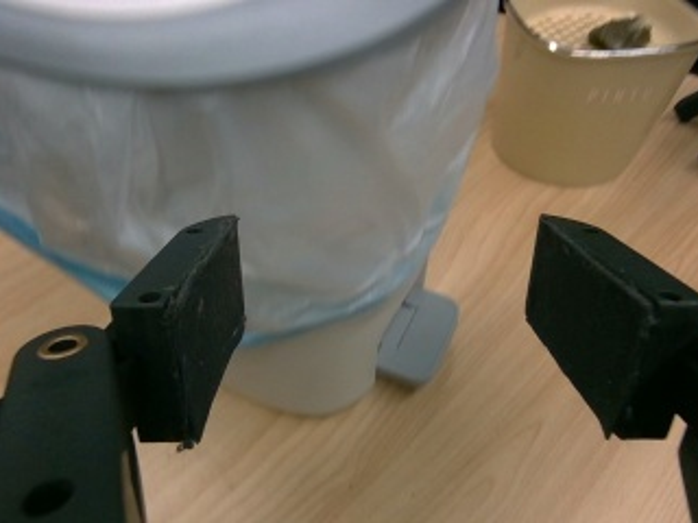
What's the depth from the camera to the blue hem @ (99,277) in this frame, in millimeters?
I'd estimate 191 millimeters.
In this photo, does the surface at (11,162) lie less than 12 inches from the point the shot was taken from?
yes
